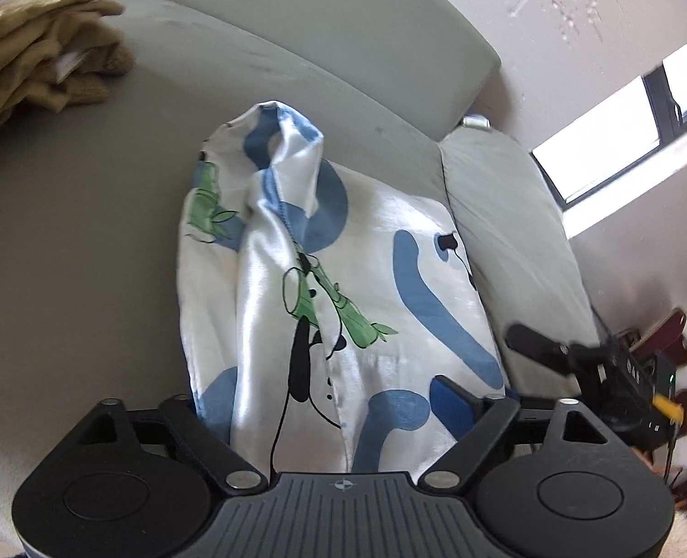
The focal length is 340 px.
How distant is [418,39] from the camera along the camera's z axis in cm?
47.3

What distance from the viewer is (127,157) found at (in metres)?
0.173

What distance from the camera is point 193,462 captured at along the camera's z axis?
0.208 feet

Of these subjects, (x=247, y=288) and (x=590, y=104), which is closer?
(x=247, y=288)

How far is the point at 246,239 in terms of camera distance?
15.4 centimetres

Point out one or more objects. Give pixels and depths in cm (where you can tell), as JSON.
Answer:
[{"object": "white satin garment", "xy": [364, 262]}, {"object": "grey sofa seat", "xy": [90, 234], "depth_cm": 13.1}, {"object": "crumpled tan garment", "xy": [35, 56]}]

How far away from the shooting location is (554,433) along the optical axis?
6.5cm

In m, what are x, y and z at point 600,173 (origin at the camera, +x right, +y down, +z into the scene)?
(0.977, -0.422, 0.973)

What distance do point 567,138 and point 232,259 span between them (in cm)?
116.4

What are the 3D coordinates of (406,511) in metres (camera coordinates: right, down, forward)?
(0.011, 0.040, 0.047)

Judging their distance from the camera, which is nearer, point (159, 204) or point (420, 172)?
point (159, 204)

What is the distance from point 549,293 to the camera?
413mm

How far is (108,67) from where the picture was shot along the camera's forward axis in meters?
0.176

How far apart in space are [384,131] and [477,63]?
300 mm

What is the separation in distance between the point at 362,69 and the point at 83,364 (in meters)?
0.561

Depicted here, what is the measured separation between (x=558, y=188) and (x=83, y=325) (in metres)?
1.377

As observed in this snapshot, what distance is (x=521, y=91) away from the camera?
0.660 metres

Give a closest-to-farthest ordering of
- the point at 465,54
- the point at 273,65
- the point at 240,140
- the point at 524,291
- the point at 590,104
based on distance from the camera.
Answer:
the point at 240,140
the point at 273,65
the point at 524,291
the point at 465,54
the point at 590,104
